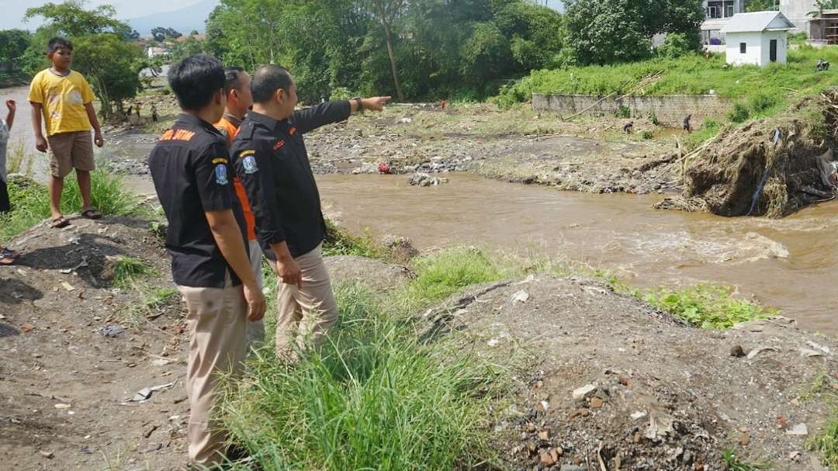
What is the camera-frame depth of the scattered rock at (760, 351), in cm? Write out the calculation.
Edge pixels: (746, 357), (776, 348)
Physical size across the view: about 17.5 cm
Apparent size = sqrt((776 - 746)^2 + (357 - 348)^2) = 31 px
Focal length: about 730 px
Distance = focal length * physical size / apparent size = 730 * 17.5 / 31 = 412.1 cm
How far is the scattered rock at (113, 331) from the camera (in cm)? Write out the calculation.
Edge pixels: (99, 330), (124, 330)
Physical size across the view: about 19.5 cm
Apparent size = 124 - 99 = 25 px
Distance = focal length * physical size / apparent size = 730 * 19.5 / 25 = 569.4 cm
